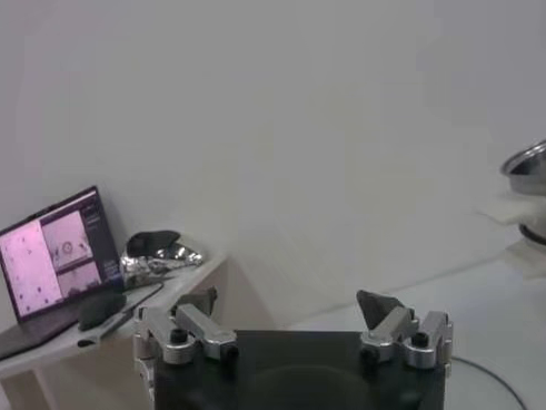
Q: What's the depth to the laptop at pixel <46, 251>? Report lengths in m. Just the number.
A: 0.929
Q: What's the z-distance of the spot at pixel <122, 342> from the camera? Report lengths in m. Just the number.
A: 0.932
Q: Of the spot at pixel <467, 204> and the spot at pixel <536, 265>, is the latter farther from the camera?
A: No.
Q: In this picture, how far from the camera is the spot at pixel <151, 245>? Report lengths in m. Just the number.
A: 0.790
